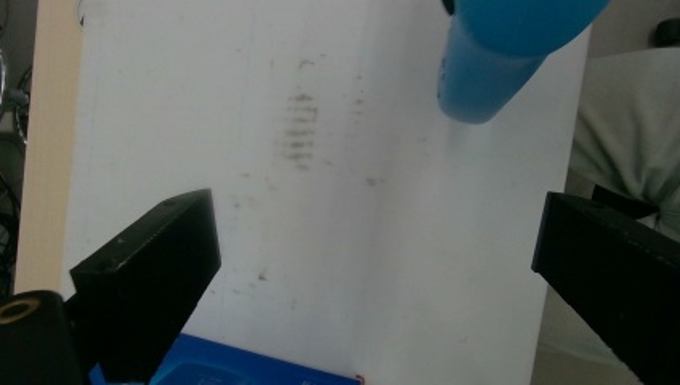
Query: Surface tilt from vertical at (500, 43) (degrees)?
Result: 34
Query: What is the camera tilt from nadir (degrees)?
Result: 12
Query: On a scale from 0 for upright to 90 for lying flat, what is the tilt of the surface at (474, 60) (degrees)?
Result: 4
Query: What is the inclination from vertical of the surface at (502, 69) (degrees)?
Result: 4
